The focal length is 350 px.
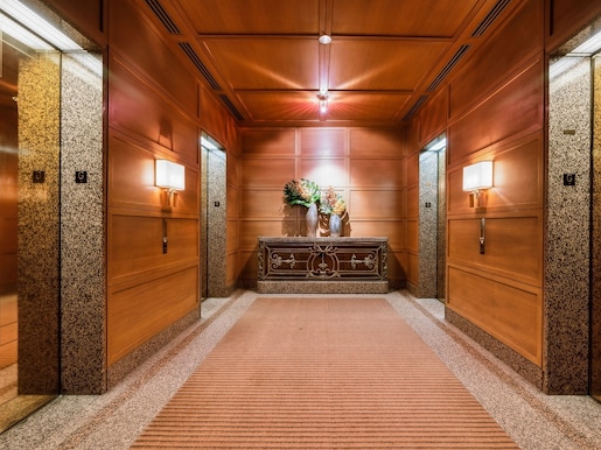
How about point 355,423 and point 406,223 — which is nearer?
point 355,423

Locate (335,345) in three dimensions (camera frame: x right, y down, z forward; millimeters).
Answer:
(356, 1206, 3496)

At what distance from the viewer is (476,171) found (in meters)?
3.37

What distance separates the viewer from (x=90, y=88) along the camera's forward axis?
2.59 meters

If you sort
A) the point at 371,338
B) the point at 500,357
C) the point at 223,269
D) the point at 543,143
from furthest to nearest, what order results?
the point at 223,269 > the point at 371,338 > the point at 500,357 > the point at 543,143

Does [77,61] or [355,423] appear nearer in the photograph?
[355,423]

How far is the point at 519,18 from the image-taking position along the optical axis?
9.23 ft

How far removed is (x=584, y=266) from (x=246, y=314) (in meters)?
3.75

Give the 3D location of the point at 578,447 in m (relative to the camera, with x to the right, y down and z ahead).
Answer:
(1.51, 1.21, 1.83)

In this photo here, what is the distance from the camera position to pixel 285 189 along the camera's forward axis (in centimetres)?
662

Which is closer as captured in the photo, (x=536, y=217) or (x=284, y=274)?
(x=536, y=217)

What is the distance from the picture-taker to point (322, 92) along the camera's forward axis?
16.0 feet

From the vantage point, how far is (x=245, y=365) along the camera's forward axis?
3.04 metres

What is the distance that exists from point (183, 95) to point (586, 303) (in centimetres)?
420

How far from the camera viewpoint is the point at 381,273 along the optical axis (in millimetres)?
6136

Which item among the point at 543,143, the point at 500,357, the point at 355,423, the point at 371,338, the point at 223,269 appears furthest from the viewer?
the point at 223,269

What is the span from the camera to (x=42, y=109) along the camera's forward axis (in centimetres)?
254

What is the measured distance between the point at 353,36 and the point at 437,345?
3.15 meters

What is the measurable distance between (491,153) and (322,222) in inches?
146

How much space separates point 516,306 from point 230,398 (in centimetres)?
238

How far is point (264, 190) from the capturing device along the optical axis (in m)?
6.72

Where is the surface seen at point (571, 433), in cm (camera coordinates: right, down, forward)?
(157, 121, 196)

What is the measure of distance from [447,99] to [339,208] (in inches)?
105
